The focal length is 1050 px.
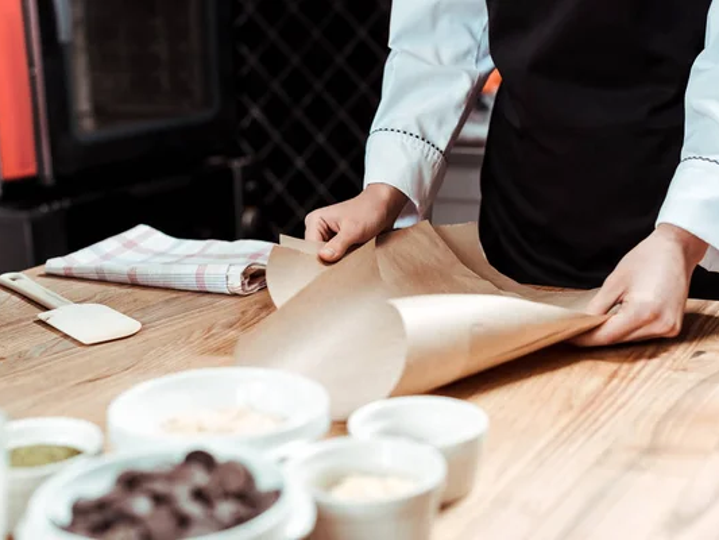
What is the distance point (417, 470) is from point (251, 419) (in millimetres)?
136

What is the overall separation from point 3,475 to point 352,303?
0.51 m

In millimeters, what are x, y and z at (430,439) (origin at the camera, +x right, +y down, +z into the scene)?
(54, 128, 794)

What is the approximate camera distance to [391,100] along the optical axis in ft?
4.98

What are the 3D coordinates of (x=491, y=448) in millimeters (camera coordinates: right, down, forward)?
(107, 145, 847)

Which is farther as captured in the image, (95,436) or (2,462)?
(95,436)

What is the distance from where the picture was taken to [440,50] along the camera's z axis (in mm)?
1537

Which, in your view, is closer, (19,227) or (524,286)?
(524,286)

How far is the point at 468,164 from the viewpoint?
2.32 m

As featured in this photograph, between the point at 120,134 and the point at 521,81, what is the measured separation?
1003 mm

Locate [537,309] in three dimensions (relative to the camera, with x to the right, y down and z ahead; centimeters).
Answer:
(17, 4, 102)

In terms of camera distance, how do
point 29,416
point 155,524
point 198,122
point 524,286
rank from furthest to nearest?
1. point 198,122
2. point 524,286
3. point 29,416
4. point 155,524

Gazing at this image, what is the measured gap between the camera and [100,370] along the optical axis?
1026 mm

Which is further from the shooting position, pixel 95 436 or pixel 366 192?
pixel 366 192

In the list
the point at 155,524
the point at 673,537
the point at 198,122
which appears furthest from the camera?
the point at 198,122

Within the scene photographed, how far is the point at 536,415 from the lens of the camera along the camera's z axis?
3.01 ft

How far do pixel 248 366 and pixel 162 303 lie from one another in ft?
1.03

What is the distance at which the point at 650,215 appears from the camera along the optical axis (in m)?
1.45

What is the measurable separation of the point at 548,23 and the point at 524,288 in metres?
0.39

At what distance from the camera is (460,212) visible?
2347 millimetres

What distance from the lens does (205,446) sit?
2.17 ft

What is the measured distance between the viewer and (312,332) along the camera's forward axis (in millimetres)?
1020

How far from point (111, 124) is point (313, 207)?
822 mm
